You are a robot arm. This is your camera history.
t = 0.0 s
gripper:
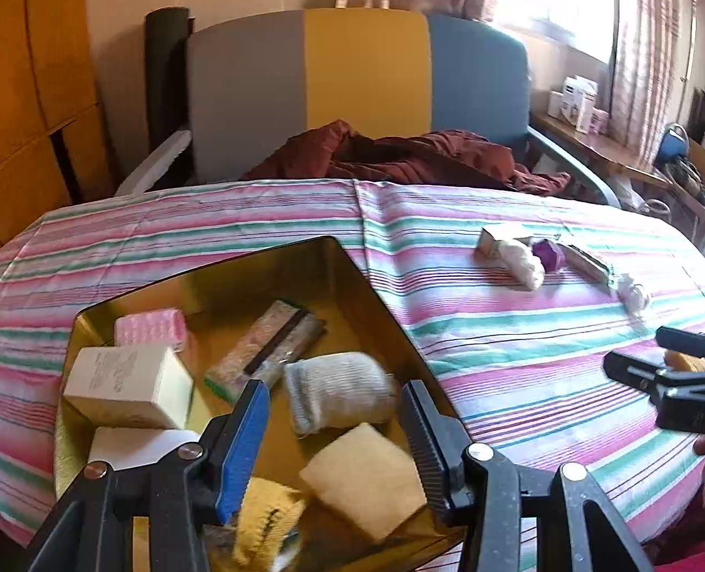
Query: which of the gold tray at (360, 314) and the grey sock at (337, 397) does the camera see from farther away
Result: the gold tray
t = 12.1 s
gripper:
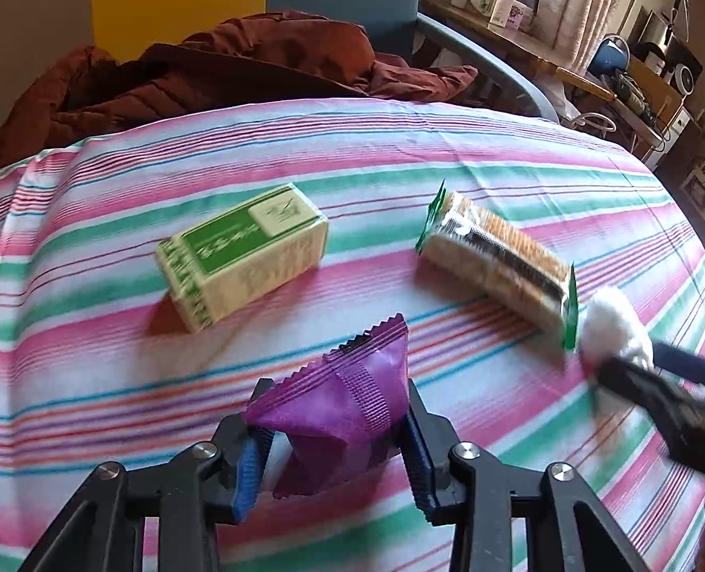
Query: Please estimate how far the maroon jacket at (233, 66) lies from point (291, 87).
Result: 70mm
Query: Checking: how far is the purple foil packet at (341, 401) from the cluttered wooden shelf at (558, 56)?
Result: 1260mm
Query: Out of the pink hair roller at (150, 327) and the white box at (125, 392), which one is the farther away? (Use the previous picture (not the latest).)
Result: the pink hair roller
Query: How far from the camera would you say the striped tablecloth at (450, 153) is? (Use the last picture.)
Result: 243mm
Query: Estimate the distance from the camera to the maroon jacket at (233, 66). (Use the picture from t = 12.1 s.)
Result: 274mm
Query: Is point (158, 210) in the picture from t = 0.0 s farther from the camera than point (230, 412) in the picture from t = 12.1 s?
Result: yes
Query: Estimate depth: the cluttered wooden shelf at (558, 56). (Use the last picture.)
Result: 755mm
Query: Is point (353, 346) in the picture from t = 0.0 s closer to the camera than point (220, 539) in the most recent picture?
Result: no
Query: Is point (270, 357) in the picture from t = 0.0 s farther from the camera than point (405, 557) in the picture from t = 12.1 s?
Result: yes
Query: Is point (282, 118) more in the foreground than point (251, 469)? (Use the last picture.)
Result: no
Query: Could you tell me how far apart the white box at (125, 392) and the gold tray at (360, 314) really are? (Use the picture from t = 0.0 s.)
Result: 205mm
